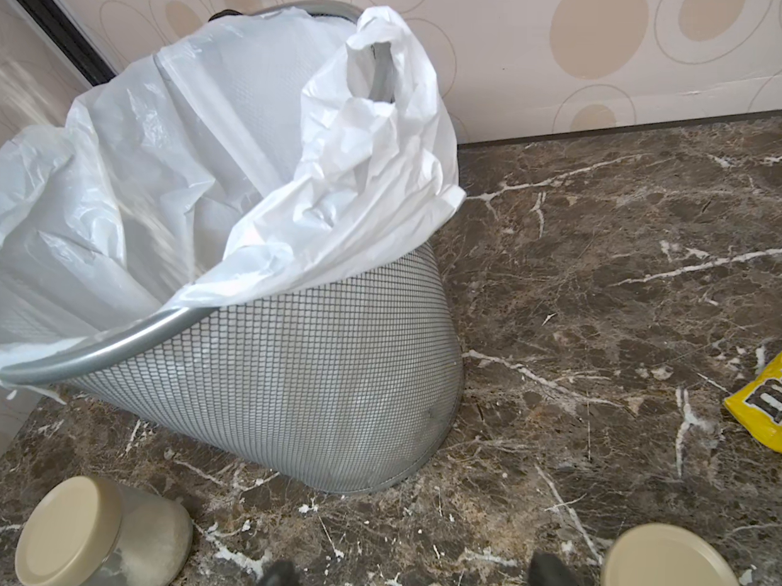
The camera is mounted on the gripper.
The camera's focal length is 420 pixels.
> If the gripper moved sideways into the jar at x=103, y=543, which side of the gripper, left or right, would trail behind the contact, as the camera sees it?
Right
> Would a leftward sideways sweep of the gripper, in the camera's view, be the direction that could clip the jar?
Yes
